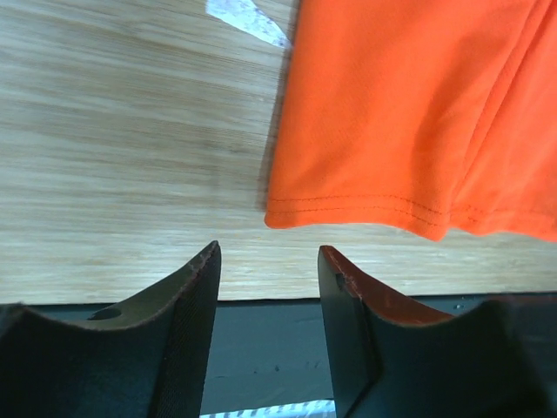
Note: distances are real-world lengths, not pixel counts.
Straight-line distance, the point at (81, 239) to the point at (256, 170)? Reply in plain English.
Answer: Straight line: 8.6 cm.
What depth would a depth sensor at the camera report for the point at (6, 152)? Reply in plain English.
Answer: About 12.8 cm from the camera.
Let me know the depth of the point at (298, 367). Reply in plain English.
Answer: The depth is 24.6 cm.
The point at (321, 190) closer than 8 cm to the lens? Yes or no?
Answer: no
Is the point at (436, 195) or is the point at (39, 117) the farther one from the camera? Reply in plain English.
Answer: The point at (436, 195) lies farther out.
How far would I have to move to get from the point at (298, 367) to the point at (436, 195) in a straight line? Reply in plain English.
Answer: Looks like 15.7 cm.
